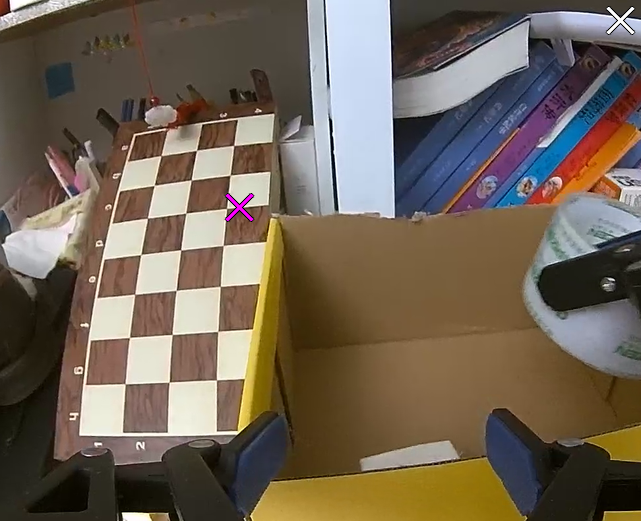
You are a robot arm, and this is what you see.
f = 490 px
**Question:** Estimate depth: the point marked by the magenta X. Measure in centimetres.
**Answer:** 34.7 cm

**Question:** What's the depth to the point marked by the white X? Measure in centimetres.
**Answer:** 25.8 cm

